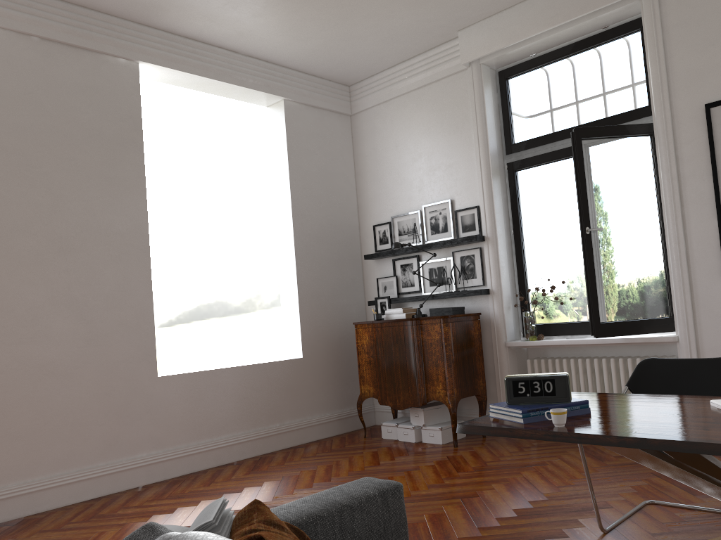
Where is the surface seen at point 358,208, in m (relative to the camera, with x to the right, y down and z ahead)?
(-0.02, -0.89, 7.36)

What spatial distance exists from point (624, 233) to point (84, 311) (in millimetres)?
4445

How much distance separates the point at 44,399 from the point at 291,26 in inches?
152

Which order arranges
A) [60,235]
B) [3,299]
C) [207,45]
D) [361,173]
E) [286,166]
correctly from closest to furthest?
1. [3,299]
2. [60,235]
3. [207,45]
4. [286,166]
5. [361,173]

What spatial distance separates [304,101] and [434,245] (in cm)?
218

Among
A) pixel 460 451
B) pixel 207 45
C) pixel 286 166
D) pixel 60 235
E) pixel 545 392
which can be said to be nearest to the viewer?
pixel 545 392

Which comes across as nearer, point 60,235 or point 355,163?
point 60,235

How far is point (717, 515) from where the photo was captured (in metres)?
3.44

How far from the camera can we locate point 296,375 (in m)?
6.47

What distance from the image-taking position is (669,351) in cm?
533

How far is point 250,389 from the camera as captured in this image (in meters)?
6.04

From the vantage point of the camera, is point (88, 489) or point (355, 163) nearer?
point (88, 489)

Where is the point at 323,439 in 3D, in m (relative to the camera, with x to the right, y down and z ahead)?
(-0.39, 1.64, 6.56)

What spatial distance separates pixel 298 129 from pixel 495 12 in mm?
2331

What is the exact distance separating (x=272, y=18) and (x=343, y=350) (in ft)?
11.4

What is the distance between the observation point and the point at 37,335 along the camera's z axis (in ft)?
15.5

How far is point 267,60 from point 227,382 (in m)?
3.33

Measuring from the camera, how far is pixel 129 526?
4099mm

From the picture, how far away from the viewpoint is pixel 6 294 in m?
4.59

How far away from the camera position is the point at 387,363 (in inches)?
242

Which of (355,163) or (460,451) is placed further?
(355,163)

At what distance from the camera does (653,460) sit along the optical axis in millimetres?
2446

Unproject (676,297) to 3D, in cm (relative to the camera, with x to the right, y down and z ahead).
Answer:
(249, 11, 491)
